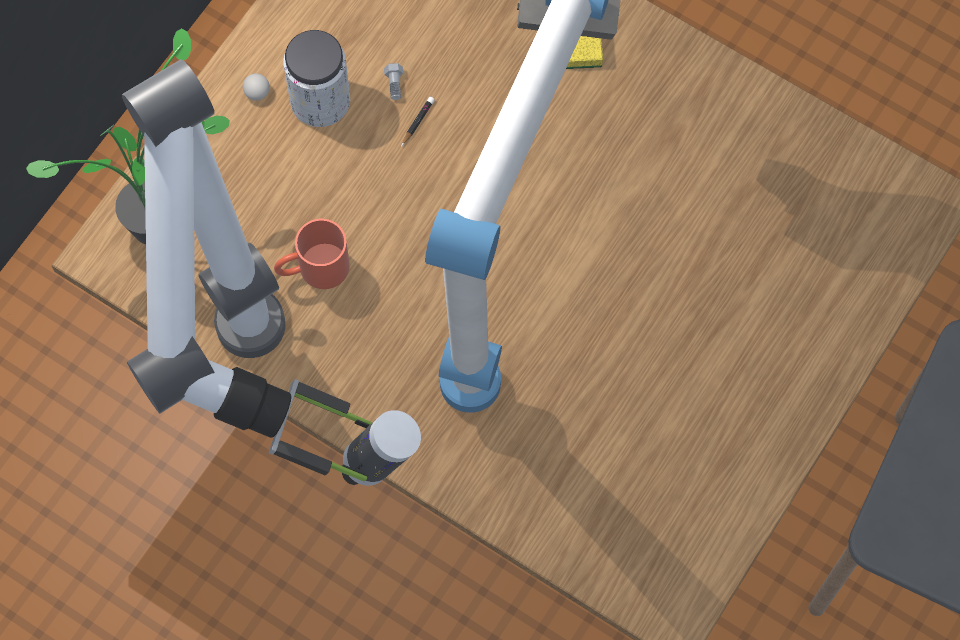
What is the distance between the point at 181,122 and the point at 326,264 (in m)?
0.54

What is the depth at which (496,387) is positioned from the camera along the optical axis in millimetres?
3094

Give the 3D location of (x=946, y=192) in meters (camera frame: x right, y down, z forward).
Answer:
(0.687, -0.188, 3.237)

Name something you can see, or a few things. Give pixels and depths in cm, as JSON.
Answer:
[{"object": "ball", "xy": [256, 86], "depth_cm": 324.8}, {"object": "jar", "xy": [317, 78], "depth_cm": 312.6}]

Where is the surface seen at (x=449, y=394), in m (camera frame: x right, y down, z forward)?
(-0.043, 0.105, 3.090)

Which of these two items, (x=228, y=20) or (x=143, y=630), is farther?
(x=228, y=20)

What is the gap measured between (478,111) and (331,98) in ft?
0.76

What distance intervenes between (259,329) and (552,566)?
0.53m

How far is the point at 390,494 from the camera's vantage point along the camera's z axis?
3.83m

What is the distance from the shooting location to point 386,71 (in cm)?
327.9

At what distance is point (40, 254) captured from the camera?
3976mm

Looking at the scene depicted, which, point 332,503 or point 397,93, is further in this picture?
point 332,503

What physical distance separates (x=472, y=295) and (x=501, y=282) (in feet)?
1.72

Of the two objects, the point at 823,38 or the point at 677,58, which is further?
the point at 823,38

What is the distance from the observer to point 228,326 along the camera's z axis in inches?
122.94

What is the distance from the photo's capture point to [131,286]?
3.18 m

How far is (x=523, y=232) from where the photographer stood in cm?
321.2

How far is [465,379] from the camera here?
3.02 m
